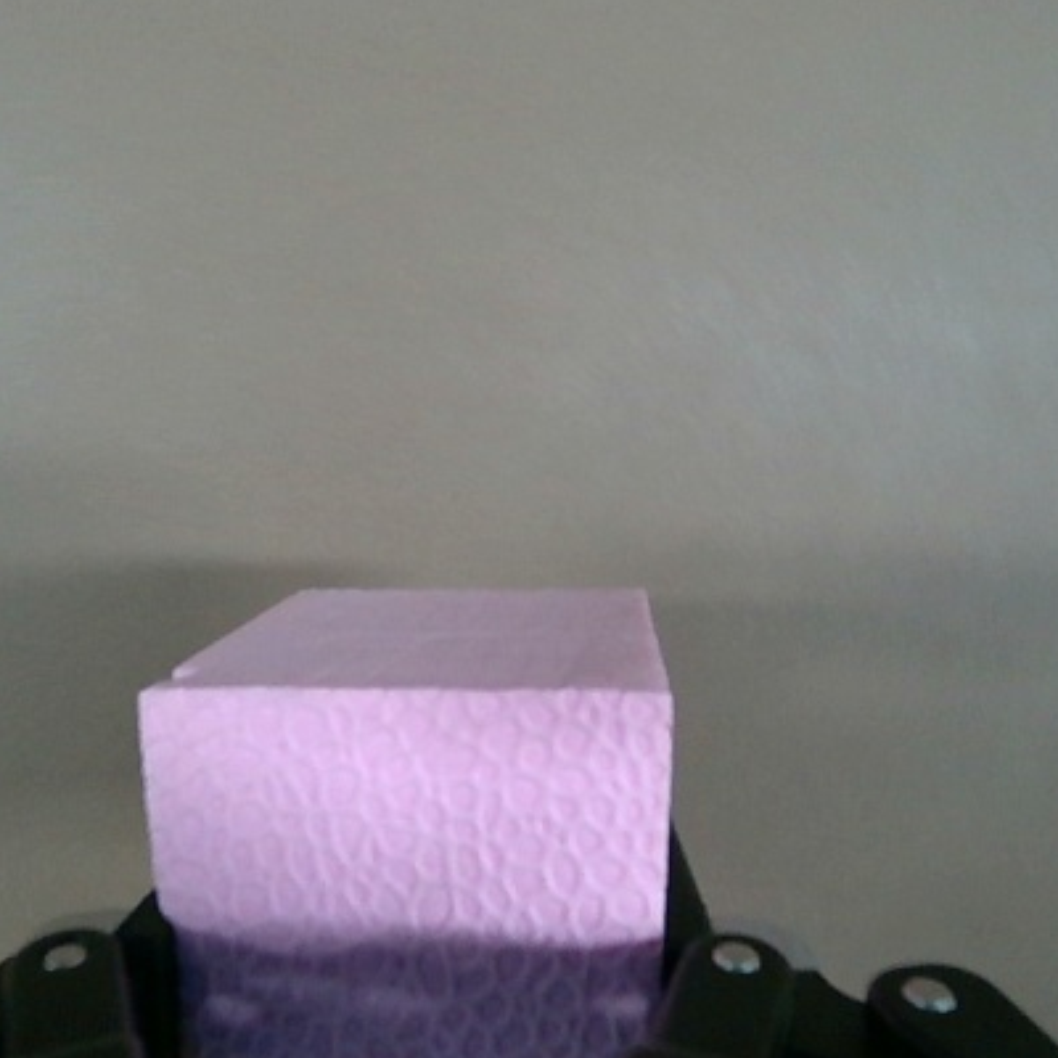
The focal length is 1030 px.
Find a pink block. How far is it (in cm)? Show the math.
Pixel: (408, 789)
Endpoints: (154, 858), (665, 858)
Apparent span = 665 - 154 = 511 px
Real span ≈ 5.9 cm
Distance = focal length × real span / apparent span = 1030 × 5.9 / 511 = 11.9 cm
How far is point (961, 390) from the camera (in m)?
0.30
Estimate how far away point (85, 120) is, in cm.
26.1
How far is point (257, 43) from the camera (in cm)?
26.5
